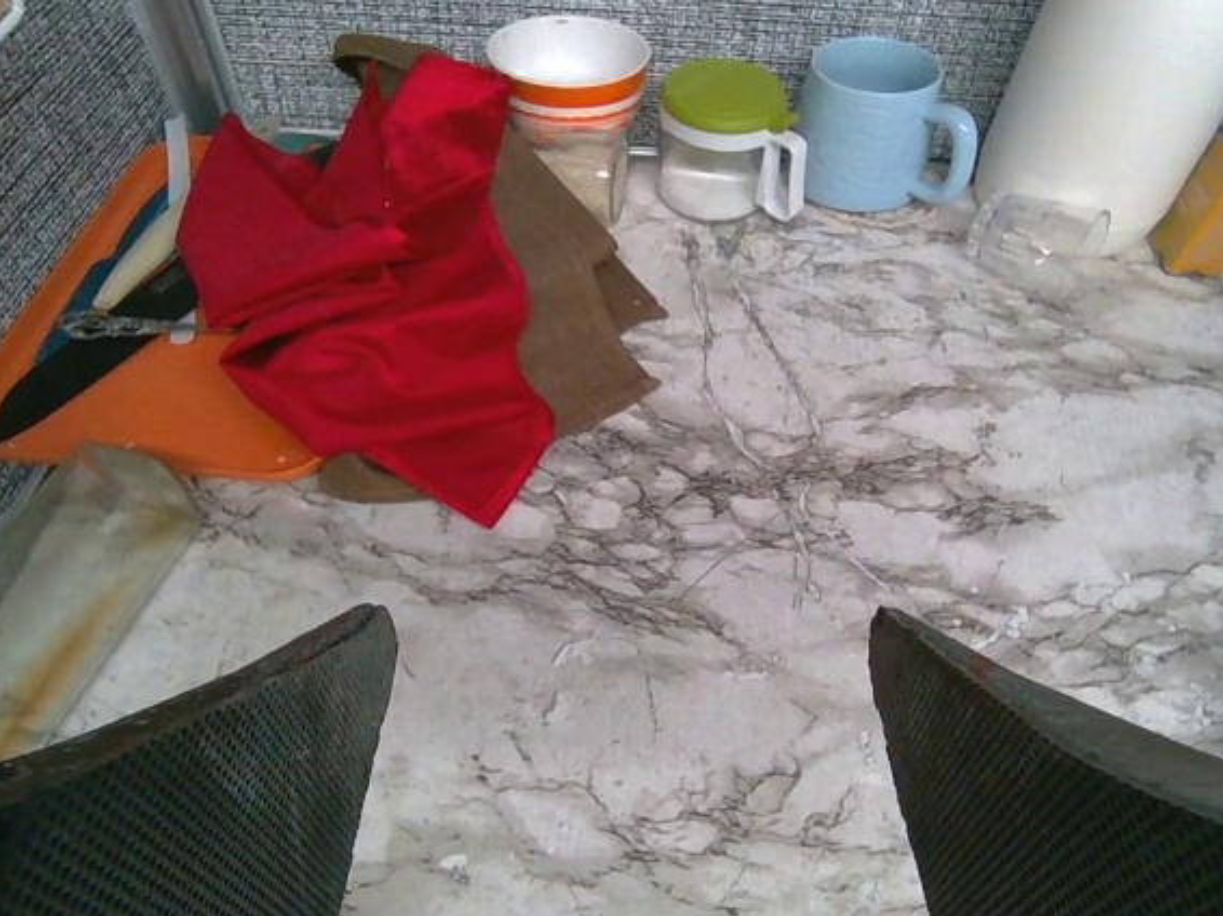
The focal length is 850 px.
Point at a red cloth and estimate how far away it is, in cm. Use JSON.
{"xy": [370, 275], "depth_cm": 48.0}
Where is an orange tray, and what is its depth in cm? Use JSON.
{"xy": [169, 405], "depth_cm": 48.3}
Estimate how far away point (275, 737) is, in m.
0.102
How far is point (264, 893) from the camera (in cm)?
9.9
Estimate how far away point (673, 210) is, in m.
0.614
